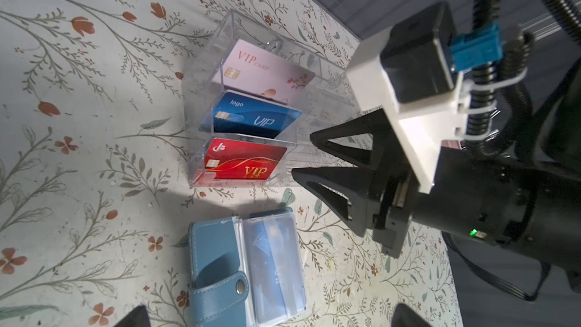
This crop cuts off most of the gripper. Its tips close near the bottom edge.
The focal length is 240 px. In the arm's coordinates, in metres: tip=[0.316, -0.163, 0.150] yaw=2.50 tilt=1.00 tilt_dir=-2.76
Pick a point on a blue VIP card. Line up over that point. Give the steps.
Blue VIP card: at (243, 114)
Spot straight below the gripper: (158, 294)
Gap right in the picture ≈ 0.035 m
Gap up in the picture ≈ 0.137 m
Picture right, in the arm's axes = (cos(yaw), sin(yaw)) = (cos(2.50), sin(2.50)) = (-0.801, 0.598)
Picture up, in the arm's axes = (-sin(yaw), cos(yaw)) = (-0.598, -0.801)
Move = gap right × picture right + gap up × picture up = 0.035 × (-0.801, 0.598) + 0.137 × (-0.598, -0.801) = (-0.110, -0.089) m
Goal = tip + move = (0.316, -0.163) + (-0.110, -0.089) = (0.206, -0.252) m
Distance to move = √((-0.110)² + (-0.089)²) = 0.141 m
Lined up before moving (within 0.02 m)? 0.141 ≥ 0.02, so no
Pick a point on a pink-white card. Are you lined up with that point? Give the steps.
Pink-white card: at (258, 73)
Spot straight below the gripper: (158, 294)
Gap right in the picture ≈ 0.035 m
Gap up in the picture ≈ 0.164 m
Picture right, in the arm's axes = (cos(yaw), sin(yaw)) = (cos(2.50), sin(2.50)) = (-0.801, 0.598)
Picture up, in the arm's axes = (-sin(yaw), cos(yaw)) = (-0.598, -0.801)
Move = gap right × picture right + gap up × picture up = 0.035 × (-0.801, 0.598) + 0.164 × (-0.598, -0.801) = (-0.126, -0.110) m
Goal = tip + move = (0.316, -0.163) + (-0.126, -0.110) = (0.190, -0.273) m
Distance to move = √((-0.126)² + (-0.110)²) = 0.167 m
Lined up (within 0.02 m)? 0.167 ≥ 0.02, so no
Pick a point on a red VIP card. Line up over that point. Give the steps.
Red VIP card: at (238, 159)
Spot straight below the gripper: (158, 294)
Gap right in the picture ≈ 0.046 m
Gap up in the picture ≈ 0.108 m
Picture right, in the arm's axes = (cos(yaw), sin(yaw)) = (cos(2.50), sin(2.50)) = (-0.801, 0.598)
Picture up, in the arm's axes = (-sin(yaw), cos(yaw)) = (-0.598, -0.801)
Move = gap right × picture right + gap up × picture up = 0.046 × (-0.801, 0.598) + 0.108 × (-0.598, -0.801) = (-0.101, -0.059) m
Goal = tip + move = (0.316, -0.163) + (-0.101, -0.059) = (0.215, -0.222) m
Distance to move = √((-0.101)² + (-0.059)²) = 0.117 m
Lined up before moving (within 0.02 m)? 0.117 ≥ 0.02, so no
